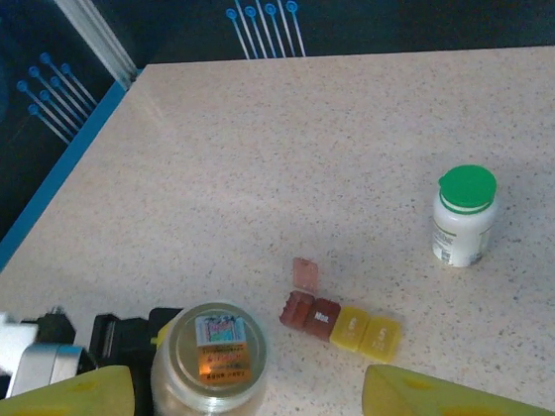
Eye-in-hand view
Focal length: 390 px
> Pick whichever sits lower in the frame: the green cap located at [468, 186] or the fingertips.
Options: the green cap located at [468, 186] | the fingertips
the fingertips
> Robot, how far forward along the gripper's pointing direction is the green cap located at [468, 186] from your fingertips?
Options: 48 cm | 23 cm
23 cm
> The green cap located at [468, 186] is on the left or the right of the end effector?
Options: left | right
right
